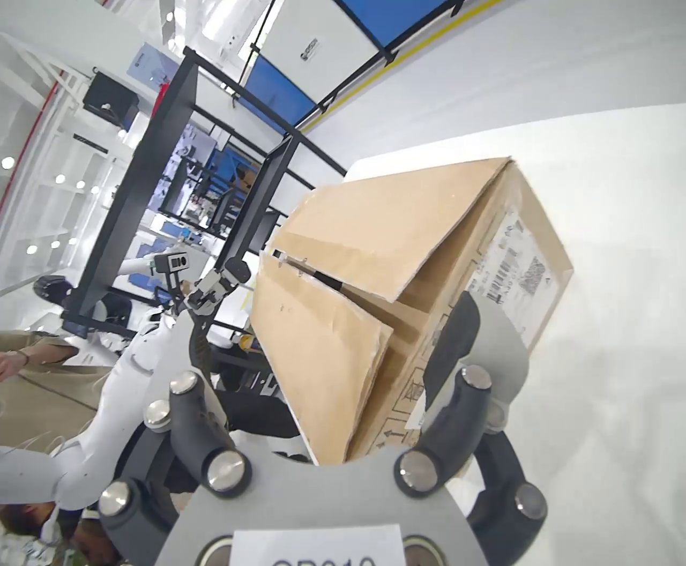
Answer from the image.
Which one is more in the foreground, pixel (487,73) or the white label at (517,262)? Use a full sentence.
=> Measured from the camera, the closer of pixel (487,73) and the white label at (517,262) is the white label at (517,262).
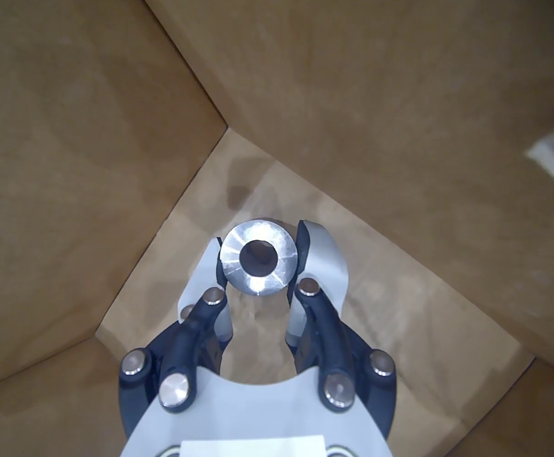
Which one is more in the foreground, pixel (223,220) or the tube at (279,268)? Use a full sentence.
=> Measured from the camera, the closer of pixel (223,220) and the tube at (279,268) is the tube at (279,268).
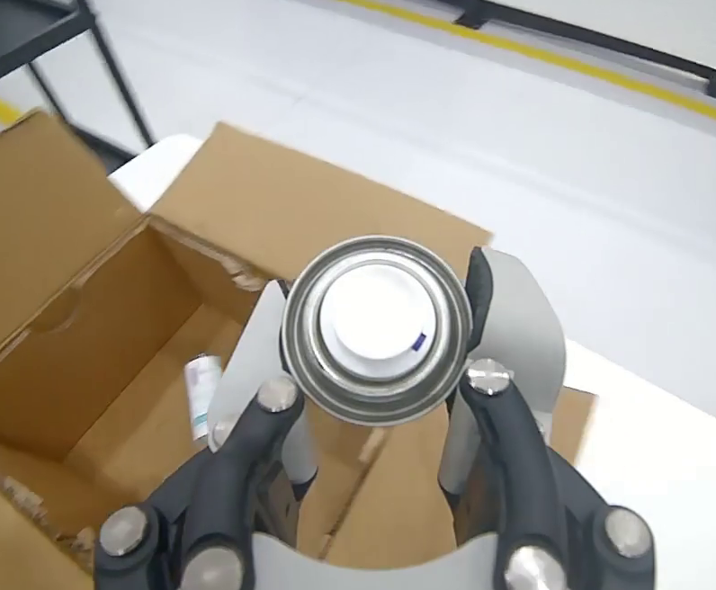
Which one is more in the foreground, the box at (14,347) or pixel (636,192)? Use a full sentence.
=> Measured from the camera, the closer of the box at (14,347) and pixel (636,192) is the box at (14,347).
